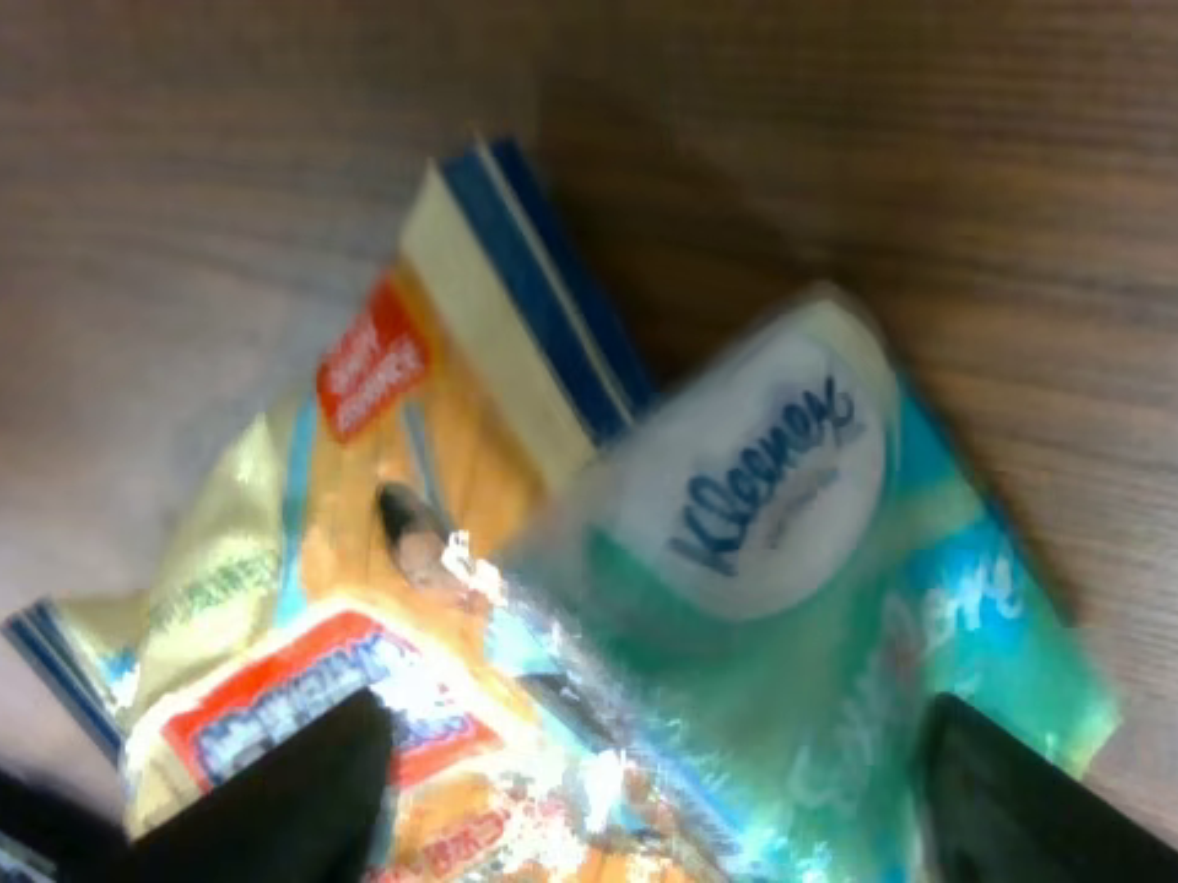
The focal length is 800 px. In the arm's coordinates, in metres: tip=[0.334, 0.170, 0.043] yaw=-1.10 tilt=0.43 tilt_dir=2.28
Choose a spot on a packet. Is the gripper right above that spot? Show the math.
Packet: pixel (771, 575)
Spot straight below the gripper: (774, 512)
Gap right in the picture ≈ 0.011 m
Gap up in the picture ≈ 0.021 m (as if seen from straight overhead; perspective puts the point's pixel below the landing spot)
Picture right, in the arm's axes = (cos(yaw), sin(yaw)) = (cos(-1.10), sin(-1.10)) = (0.454, -0.891)
Picture up, in the arm's axes = (-sin(yaw), cos(yaw)) = (0.891, 0.454)
Move = gap right × picture right + gap up × picture up = 0.011 × (0.454, -0.891) + 0.021 × (0.891, 0.454) = (0.024, 0.000) m
New position = tip + move = (0.334, 0.170) + (0.024, 0.000) = (0.358, 0.170) m
Length of the move = √(0.024² + 0.000²) = 0.024 m
Lined up (within 0.02 m)? 0.024 ≥ 0.02, so no
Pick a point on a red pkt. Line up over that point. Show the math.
Red pkt: pixel (374, 364)
Spot straight below the gripper: (774, 512)
Gap right in the picture ≈ -0.054 m
Gap up in the picture ≈ 0.029 m
Picture right, in the arm's axes = (cos(yaw), sin(yaw)) = (cos(-1.10), sin(-1.10)) = (0.454, -0.891)
Picture up, in the arm's axes = (-sin(yaw), cos(yaw)) = (0.891, 0.454)
Move = gap right × picture right + gap up × picture up = -0.054 × (0.454, -0.891) + 0.029 × (0.891, 0.454) = (0.001, 0.061) m
New position = tip + move = (0.334, 0.170) + (0.001, 0.061) = (0.335, 0.231) m
Length of the move = √(0.001² + 0.061²) = 0.061 m
Lined up already (within 0.02 m)? 0.061 ≥ 0.02, so no
